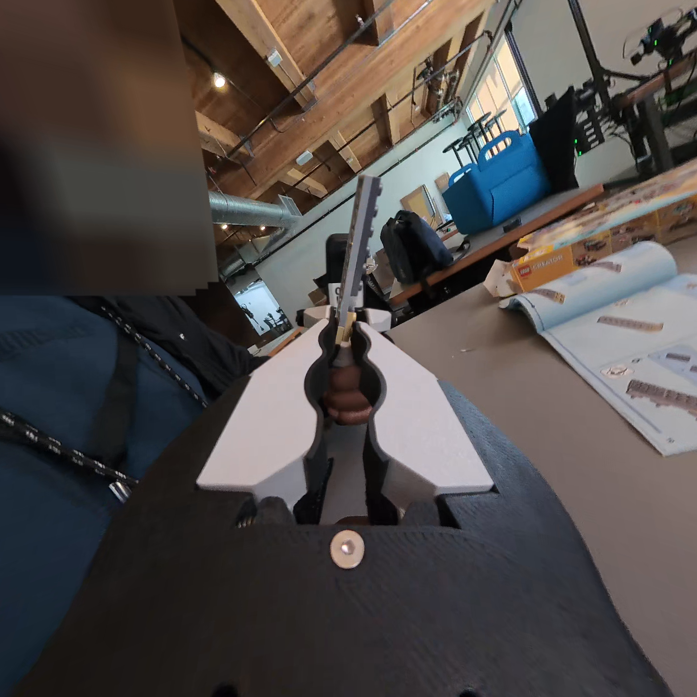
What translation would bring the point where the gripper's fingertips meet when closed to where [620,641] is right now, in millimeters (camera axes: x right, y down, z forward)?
(43, 59, -109)

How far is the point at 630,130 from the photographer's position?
2.046 m

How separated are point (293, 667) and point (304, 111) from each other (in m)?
5.368

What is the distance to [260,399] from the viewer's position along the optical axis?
8.6cm

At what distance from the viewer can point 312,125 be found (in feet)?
14.094

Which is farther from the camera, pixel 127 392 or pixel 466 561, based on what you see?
pixel 127 392

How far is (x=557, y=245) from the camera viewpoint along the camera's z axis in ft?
1.372

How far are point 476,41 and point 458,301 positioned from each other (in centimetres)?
700.3

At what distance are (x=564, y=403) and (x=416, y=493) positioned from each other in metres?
0.223

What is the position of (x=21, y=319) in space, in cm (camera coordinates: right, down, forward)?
(-22.4, -2.0, 20.1)

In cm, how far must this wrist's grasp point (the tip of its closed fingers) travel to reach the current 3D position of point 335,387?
13.8

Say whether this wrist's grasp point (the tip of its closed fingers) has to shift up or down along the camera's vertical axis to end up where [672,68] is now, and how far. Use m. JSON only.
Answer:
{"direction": "up", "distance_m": 1.642}

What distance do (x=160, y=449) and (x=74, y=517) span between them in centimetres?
7.1

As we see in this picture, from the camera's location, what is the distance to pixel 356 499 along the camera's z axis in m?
0.261

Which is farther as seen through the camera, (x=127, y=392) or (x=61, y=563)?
(x=127, y=392)

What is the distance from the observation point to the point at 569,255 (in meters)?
0.407

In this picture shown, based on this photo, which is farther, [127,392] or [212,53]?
[212,53]

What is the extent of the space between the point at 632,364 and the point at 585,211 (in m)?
0.410

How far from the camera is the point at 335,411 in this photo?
29.4 centimetres

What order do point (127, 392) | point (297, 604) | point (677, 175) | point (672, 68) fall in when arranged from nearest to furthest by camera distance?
point (297, 604), point (127, 392), point (677, 175), point (672, 68)

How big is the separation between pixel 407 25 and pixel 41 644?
221.52 inches

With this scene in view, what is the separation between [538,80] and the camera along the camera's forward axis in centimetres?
362.7

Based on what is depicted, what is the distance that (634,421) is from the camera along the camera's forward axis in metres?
0.185

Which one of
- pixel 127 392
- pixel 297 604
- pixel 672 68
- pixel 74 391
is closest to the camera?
pixel 297 604

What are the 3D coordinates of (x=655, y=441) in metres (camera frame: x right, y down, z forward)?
(0.177, 0.054, 0.168)

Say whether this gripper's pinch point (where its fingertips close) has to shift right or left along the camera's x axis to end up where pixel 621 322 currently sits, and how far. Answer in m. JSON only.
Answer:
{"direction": "right", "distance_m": 0.253}

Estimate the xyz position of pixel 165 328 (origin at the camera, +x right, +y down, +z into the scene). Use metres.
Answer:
(-0.202, -0.022, 0.322)
